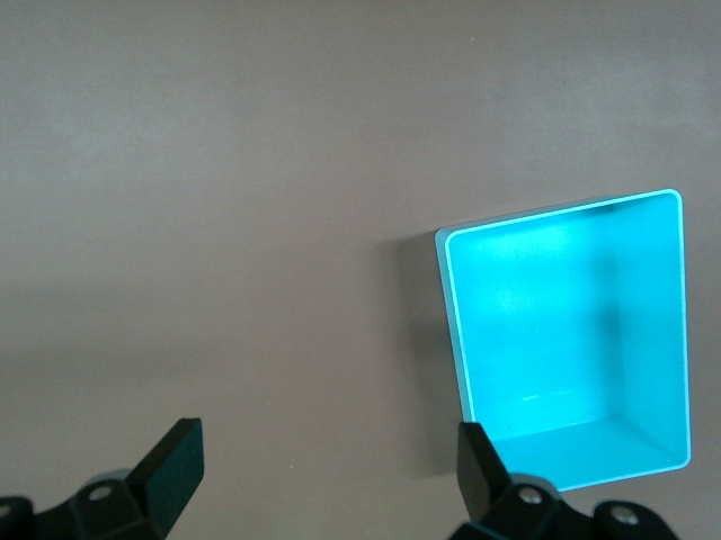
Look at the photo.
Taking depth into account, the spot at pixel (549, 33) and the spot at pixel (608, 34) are 2.7 inches apart.
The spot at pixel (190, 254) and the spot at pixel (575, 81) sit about 19.5 inches from each other.
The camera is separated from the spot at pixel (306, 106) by 19.4 inches.
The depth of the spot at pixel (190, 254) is 20.6 inches.
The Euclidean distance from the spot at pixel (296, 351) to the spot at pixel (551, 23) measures 19.2 inches.
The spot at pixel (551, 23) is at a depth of 19.1 inches.
